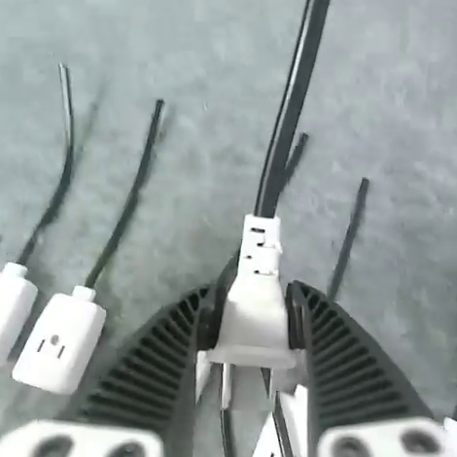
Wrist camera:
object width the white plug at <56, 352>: 1.3 in
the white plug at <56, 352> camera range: 9.3 in
